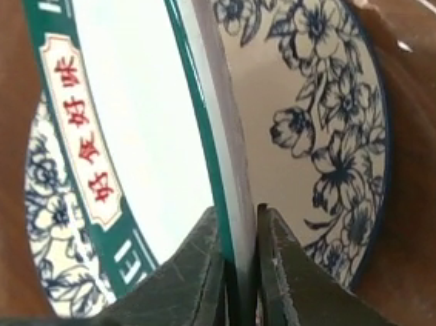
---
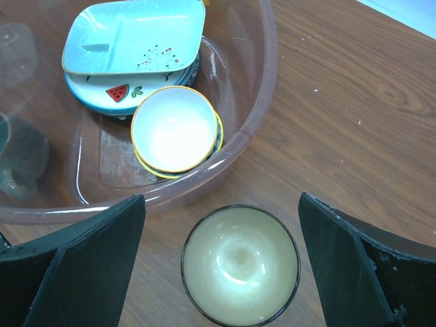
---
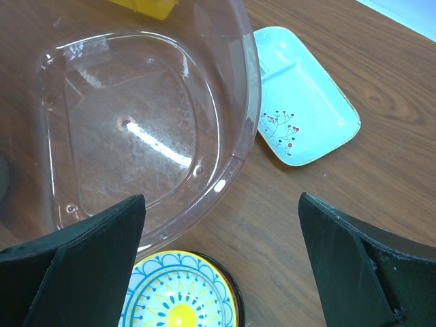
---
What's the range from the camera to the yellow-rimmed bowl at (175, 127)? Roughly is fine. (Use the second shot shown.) 352 mm
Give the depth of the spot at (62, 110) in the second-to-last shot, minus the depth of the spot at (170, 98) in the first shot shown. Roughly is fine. 251 mm
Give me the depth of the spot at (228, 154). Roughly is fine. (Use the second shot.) 233 mm
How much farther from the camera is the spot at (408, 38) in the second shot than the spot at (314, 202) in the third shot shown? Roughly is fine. 344 mm
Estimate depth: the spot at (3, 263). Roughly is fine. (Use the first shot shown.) 401 mm
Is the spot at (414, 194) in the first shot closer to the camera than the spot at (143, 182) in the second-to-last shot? yes
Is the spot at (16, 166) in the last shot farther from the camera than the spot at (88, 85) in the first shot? yes
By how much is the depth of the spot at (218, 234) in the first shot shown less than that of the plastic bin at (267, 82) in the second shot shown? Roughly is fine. 136 mm
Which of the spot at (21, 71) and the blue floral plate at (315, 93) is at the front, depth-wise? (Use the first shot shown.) the blue floral plate at (315, 93)
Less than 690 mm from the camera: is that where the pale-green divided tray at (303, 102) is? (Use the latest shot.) yes
